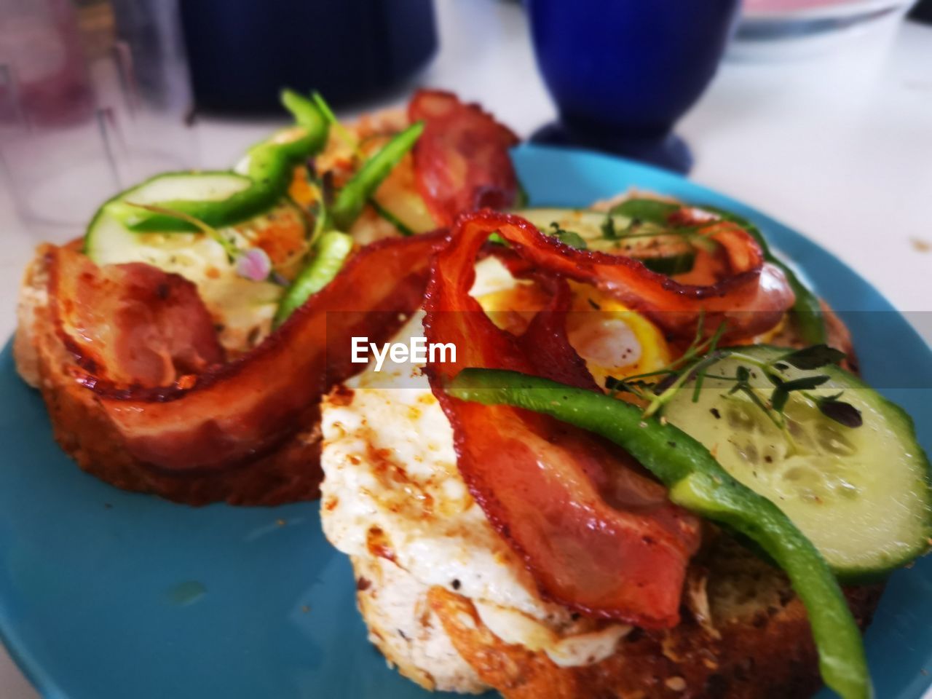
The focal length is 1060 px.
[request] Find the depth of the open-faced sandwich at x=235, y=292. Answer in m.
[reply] 0.23
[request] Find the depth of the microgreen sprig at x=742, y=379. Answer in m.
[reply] 0.18
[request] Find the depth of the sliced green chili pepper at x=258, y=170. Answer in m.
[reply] 0.25
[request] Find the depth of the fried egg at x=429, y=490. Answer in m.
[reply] 0.18
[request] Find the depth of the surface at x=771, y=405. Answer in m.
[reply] 0.18
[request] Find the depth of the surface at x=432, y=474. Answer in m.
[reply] 0.19
